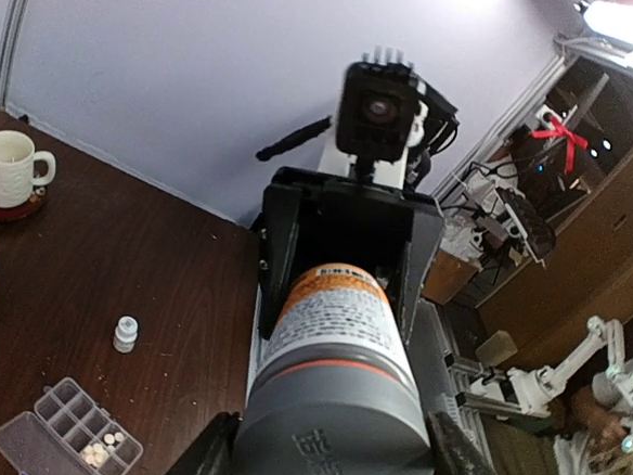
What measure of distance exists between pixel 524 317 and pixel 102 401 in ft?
9.641

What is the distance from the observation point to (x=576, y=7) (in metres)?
0.434

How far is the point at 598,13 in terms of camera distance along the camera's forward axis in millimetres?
401

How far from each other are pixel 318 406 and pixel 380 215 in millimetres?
133

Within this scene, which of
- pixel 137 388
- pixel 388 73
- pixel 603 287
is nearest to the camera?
pixel 388 73

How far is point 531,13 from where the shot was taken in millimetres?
540

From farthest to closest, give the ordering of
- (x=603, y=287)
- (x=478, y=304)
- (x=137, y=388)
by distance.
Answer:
1. (x=478, y=304)
2. (x=603, y=287)
3. (x=137, y=388)

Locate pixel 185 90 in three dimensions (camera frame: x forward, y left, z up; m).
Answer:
(0.643, 0.255, 0.286)

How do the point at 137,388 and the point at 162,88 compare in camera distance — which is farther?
the point at 162,88

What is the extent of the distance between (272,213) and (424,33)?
0.586 meters

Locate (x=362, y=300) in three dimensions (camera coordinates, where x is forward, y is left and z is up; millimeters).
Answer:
(123, -16, -22)

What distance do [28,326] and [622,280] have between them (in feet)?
9.682

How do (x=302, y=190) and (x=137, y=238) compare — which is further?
(x=137, y=238)

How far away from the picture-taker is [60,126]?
0.661 meters

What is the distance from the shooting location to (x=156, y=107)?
65.9cm

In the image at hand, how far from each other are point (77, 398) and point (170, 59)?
1.933 feet

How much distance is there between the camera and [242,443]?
0.074 meters

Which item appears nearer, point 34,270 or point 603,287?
point 34,270

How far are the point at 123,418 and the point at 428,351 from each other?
686 millimetres

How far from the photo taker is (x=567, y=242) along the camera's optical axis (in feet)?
7.751

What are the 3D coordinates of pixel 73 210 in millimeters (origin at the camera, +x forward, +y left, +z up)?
(532, 418, 47)

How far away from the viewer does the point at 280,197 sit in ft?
0.614

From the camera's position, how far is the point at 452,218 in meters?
0.834
